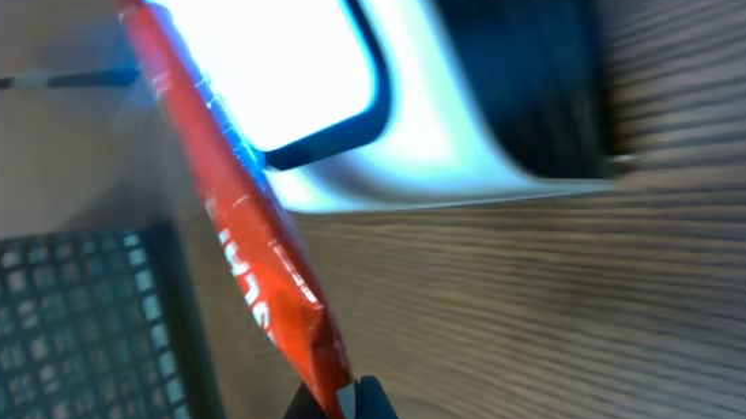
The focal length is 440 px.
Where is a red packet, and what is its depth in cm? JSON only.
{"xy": [281, 291], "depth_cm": 7.8}
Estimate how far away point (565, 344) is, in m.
0.133
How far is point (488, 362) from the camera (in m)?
0.161
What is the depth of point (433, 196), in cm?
9.7
